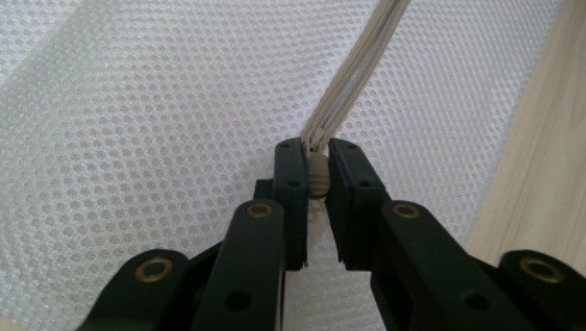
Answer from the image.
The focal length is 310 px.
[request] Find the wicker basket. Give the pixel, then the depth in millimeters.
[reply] This image doesn't seem to have a wicker basket in it.
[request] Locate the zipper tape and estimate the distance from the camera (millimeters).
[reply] (x=355, y=73), 142 mm
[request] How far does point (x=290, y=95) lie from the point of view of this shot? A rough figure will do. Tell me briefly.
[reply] That's 136 mm.
